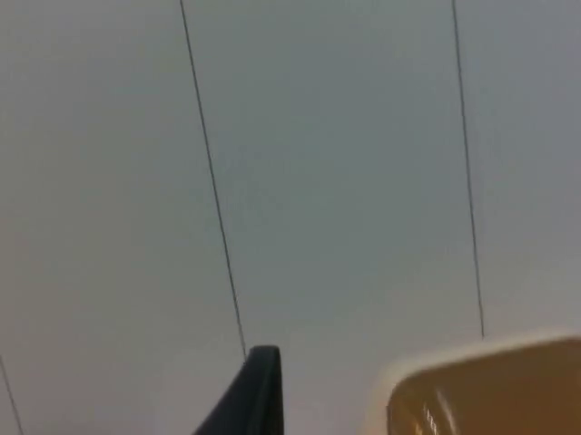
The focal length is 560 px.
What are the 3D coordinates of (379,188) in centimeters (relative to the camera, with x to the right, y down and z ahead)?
(12.6, -5.8, 81.4)

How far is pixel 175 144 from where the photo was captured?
780mm

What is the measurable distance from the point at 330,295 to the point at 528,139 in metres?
0.369

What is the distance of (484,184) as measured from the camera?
823 millimetres

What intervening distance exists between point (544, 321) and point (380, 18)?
20.86 inches

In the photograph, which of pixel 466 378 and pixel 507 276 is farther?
pixel 507 276

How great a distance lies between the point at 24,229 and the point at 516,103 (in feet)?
2.360

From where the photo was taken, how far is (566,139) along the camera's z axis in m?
0.812

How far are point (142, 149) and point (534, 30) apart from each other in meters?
0.566

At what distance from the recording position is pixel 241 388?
126 millimetres

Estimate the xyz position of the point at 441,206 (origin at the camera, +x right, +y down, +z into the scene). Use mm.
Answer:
(219, -32, 828)

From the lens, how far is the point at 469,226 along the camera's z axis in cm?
83.6

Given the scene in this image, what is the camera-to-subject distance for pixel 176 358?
2.797 ft

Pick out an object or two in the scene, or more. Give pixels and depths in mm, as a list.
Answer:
- box [490,391]: 707 mm

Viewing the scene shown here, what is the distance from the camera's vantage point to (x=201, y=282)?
828 millimetres

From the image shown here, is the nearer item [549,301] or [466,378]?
[466,378]

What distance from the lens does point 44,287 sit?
819 mm
